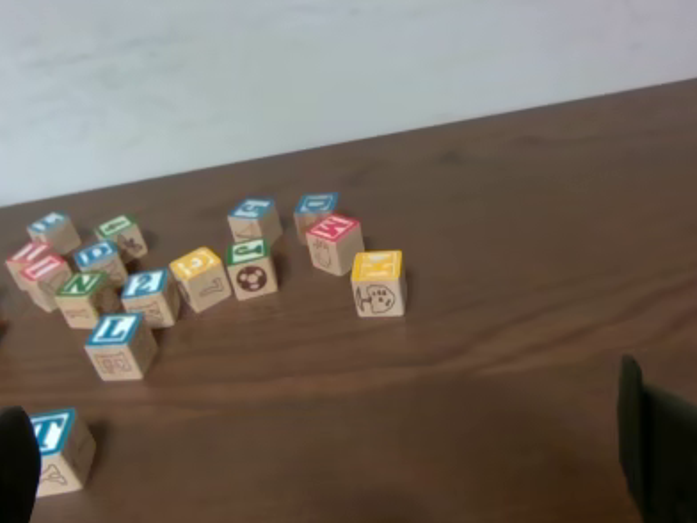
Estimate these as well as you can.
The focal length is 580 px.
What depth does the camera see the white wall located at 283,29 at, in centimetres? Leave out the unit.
54.7
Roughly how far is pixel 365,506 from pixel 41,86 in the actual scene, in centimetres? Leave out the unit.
52.3
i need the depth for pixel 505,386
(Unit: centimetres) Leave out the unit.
31.2
